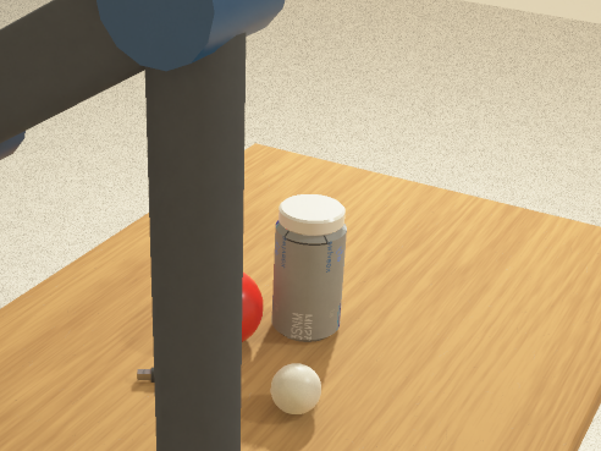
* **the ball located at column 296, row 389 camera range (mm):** 906
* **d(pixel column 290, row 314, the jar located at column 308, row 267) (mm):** 55
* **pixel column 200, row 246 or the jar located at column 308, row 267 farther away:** jar located at column 308, row 267
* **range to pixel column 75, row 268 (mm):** 1141
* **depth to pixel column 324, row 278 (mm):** 1000
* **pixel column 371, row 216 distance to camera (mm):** 1283
